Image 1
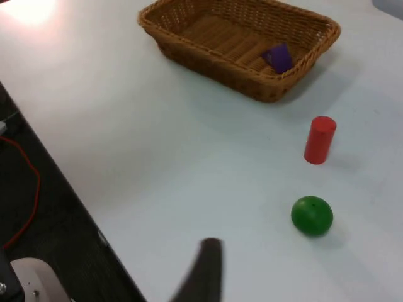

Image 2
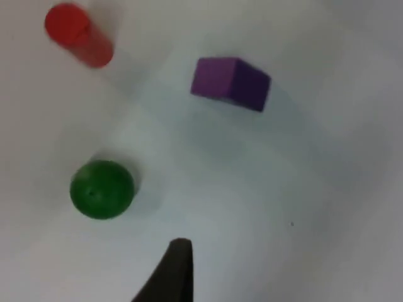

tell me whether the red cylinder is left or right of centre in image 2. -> Left
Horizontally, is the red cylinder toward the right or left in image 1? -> Right
